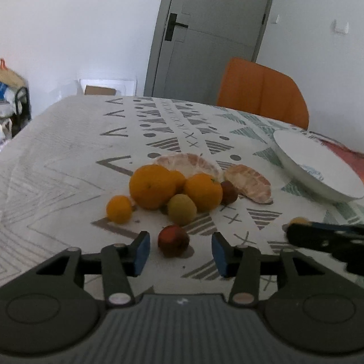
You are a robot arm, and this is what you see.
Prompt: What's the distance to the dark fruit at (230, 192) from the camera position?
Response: roughly 8.7 inches

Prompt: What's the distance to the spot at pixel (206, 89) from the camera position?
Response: roughly 65.5 inches

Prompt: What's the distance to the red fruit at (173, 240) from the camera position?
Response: roughly 6.0 inches

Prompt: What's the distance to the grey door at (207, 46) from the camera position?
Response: roughly 56.2 inches

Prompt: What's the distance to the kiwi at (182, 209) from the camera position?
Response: roughly 7.1 inches

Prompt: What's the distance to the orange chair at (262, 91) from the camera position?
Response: roughly 31.6 inches

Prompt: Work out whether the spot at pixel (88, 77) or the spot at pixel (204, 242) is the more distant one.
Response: the spot at pixel (88, 77)

